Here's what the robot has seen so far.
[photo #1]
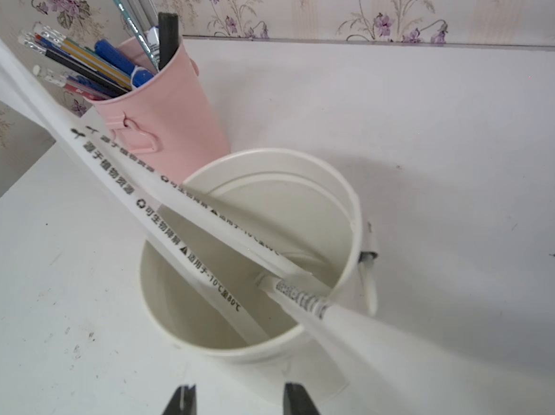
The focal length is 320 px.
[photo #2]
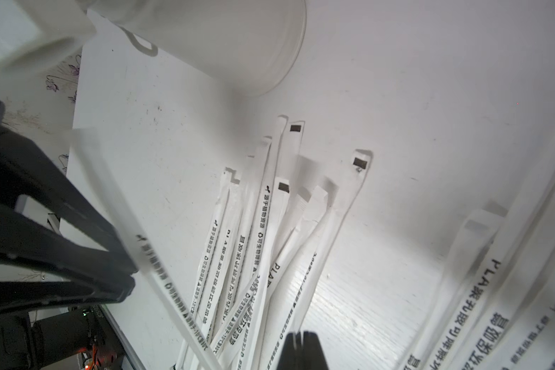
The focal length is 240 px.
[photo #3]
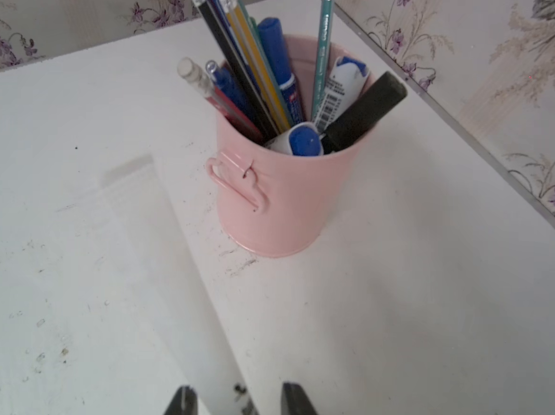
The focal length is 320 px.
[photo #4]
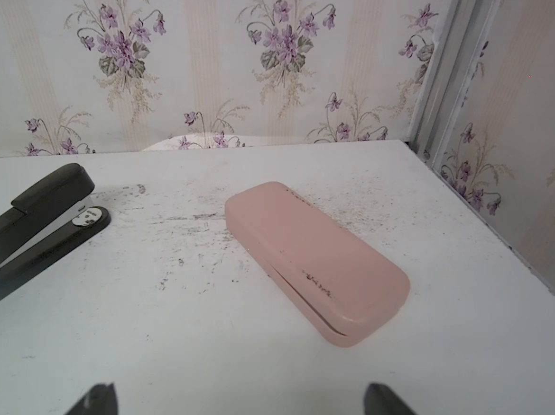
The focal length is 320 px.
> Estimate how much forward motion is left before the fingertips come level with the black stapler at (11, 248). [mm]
157 millimetres
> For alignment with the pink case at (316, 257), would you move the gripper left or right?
Right
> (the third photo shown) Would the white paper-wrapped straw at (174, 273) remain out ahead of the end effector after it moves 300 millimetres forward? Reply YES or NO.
NO
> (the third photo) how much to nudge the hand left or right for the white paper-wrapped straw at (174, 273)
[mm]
Left 47 millimetres
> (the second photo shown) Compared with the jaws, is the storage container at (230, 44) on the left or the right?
Left
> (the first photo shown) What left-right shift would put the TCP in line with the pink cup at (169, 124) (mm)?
Left 55 millimetres
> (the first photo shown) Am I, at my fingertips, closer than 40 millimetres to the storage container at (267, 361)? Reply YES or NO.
YES
